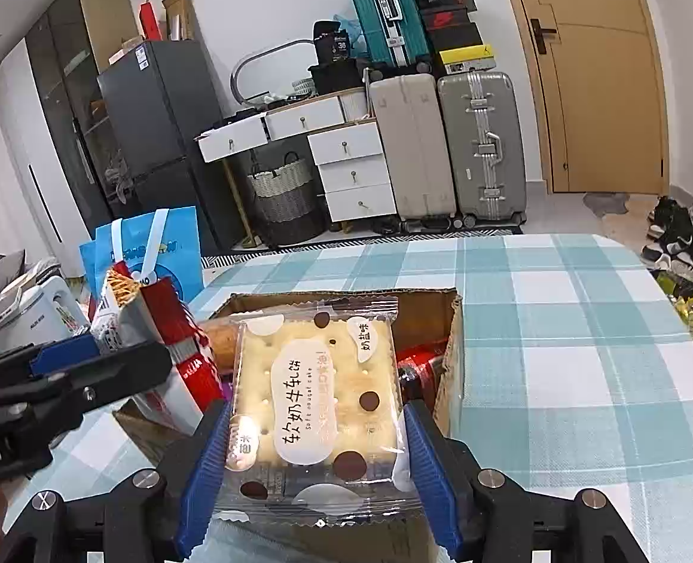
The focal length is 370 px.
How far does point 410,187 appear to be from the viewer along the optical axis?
6.416 ft

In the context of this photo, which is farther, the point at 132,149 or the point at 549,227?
the point at 132,149

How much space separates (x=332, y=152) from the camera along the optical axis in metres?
1.969

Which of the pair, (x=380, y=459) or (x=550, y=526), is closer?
(x=550, y=526)

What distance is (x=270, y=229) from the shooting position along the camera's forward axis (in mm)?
2359

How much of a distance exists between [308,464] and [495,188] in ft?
6.356

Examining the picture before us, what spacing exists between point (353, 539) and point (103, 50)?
10.668ft

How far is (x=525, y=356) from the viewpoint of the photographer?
0.330 metres

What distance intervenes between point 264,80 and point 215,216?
103.9cm

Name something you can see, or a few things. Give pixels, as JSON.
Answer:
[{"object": "clear cracker pack", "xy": [318, 394]}]

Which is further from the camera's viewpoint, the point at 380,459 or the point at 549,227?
the point at 549,227

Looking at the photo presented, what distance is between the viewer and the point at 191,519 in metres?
0.062

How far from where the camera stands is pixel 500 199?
5.886ft

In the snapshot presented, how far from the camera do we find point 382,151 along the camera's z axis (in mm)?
1892

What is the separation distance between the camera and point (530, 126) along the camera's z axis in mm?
1998

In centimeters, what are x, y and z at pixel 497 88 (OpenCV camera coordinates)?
(74.9, -95.8, 151.3)

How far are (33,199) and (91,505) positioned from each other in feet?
14.376

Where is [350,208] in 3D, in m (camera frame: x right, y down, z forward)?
(0.024, -0.427, 2.137)
